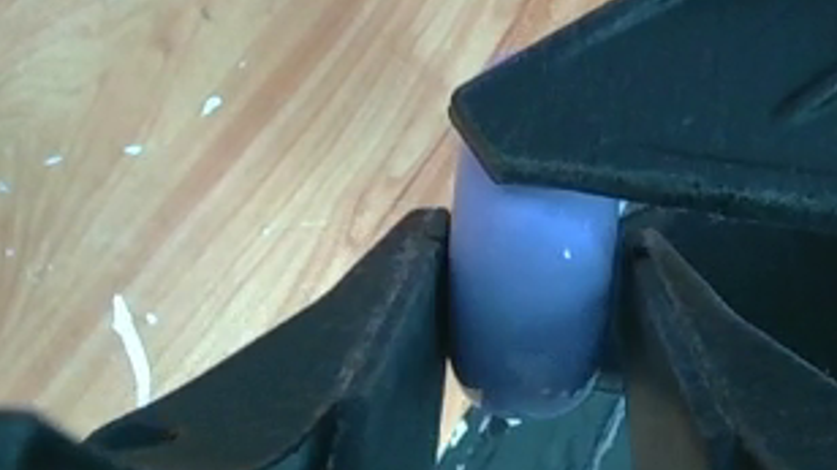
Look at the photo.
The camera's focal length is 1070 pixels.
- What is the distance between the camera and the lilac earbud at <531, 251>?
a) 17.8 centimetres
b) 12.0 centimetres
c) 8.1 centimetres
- b
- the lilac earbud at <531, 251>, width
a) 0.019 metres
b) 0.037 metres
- a
